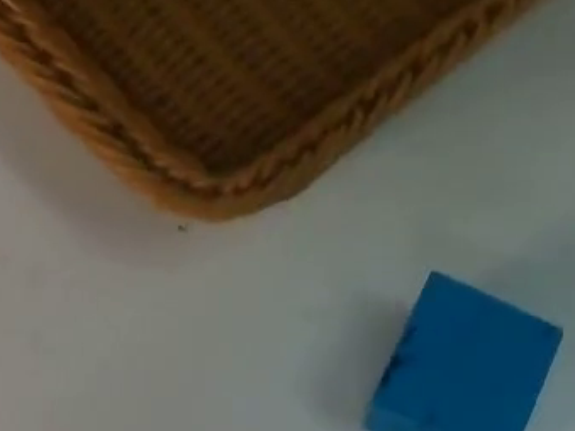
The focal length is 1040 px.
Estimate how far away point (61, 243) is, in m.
0.385
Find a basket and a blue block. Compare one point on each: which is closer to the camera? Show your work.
Basket: pixel (221, 33), depth ≈ 41.1 cm
Blue block: pixel (465, 374), depth ≈ 34.2 cm
Depths: 34.2 < 41.1
Closer to the camera: blue block
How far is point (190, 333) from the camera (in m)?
0.381
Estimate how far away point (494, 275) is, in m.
0.410
